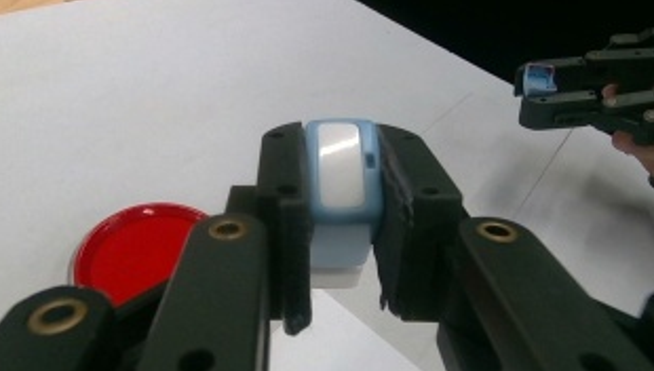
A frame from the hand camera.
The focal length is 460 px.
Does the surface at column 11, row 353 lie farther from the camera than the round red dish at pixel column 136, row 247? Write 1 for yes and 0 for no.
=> 0
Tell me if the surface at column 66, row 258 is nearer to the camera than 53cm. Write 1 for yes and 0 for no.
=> 1
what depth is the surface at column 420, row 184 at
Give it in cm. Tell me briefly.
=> In this image, the depth of the surface at column 420, row 184 is roughly 8.7cm.
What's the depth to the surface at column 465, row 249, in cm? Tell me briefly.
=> From the viewpoint of this photo, the surface at column 465, row 249 is 7.6cm away.
